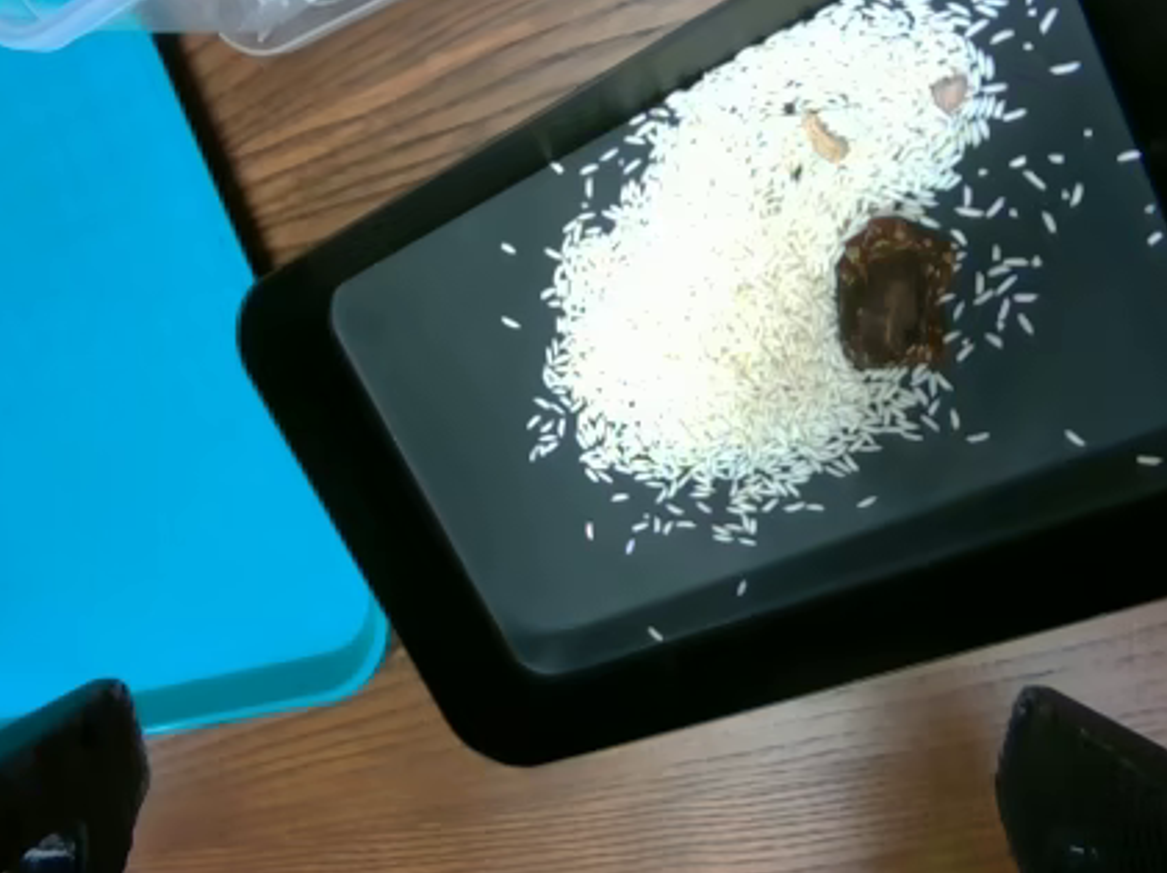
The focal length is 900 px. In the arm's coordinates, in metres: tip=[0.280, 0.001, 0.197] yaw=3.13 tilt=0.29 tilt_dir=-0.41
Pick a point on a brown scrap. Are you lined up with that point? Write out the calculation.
Brown scrap: pixel (896, 264)
Going straight down, the gripper lands at: (739, 325)
Error right in the image: about 0.042 m
Error up in the image: about 0.022 m
Image right, in the arm's axes = (cos(yaw), sin(yaw)) = (cos(3.13), sin(3.13)) = (-1.000, 0.012)
Image up, in the arm's axes = (-sin(yaw), cos(yaw)) = (-0.012, -1.000)
Move = error right * image right + error up * image up = 0.042 * (-1.000, 0.012) + 0.022 * (-0.012, -1.000) = (-0.042, -0.021) m
New position = tip + move = (0.280, 0.001) + (-0.042, -0.021) = (0.238, -0.020) m
Length of the move = sqrt((-0.042)^2 + (-0.021)^2) = 0.047 m
Lined up (within 0.02 m)? 0.047 >= 0.02, so no
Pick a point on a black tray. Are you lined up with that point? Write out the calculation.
Black tray: pixel (1027, 533)
Going straight down, the gripper lands at: (739, 325)
Error right in the image: about 0.091 m
Error up in the image: about -0.059 m
Image right, in the arm's axes = (cos(yaw), sin(yaw)) = (cos(3.13), sin(3.13)) = (-1.000, 0.012)
Image up, in the arm's axes = (-sin(yaw), cos(yaw)) = (-0.012, -1.000)
Move = error right * image right + error up * image up = 0.091 * (-1.000, 0.012) + (-0.059) * (-0.012, -1.000) = (-0.090, 0.060) m
New position = tip + move = (0.280, 0.001) + (-0.090, 0.060) = (0.190, 0.061) m
Length of the move = sqrt((-0.090)^2 + 0.060^2) = 0.108 m
Lined up (within 0.02 m)? 0.108 >= 0.02, so no
